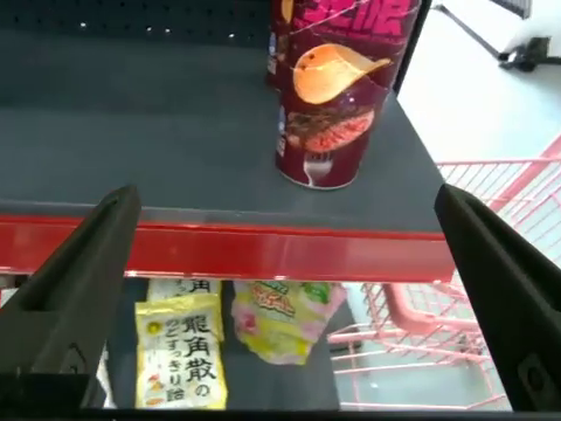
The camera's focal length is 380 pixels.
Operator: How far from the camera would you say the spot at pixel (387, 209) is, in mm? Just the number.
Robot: 283
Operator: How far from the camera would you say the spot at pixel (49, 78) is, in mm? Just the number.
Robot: 347
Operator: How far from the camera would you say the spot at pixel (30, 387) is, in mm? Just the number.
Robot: 60
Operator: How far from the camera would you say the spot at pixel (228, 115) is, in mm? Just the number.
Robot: 339
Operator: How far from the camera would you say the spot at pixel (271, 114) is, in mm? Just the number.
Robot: 348
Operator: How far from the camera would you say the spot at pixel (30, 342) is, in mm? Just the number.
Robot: 68
